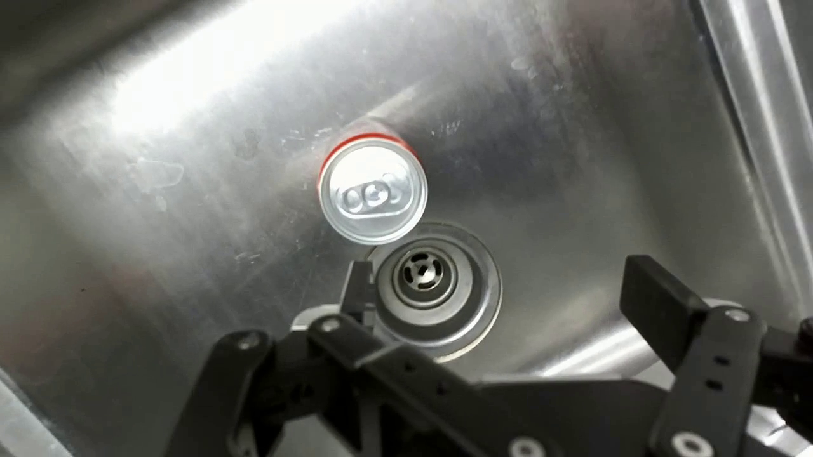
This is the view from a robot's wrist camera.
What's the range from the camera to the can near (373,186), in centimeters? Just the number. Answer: 23.0
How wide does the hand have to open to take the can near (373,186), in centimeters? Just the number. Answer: 5.7
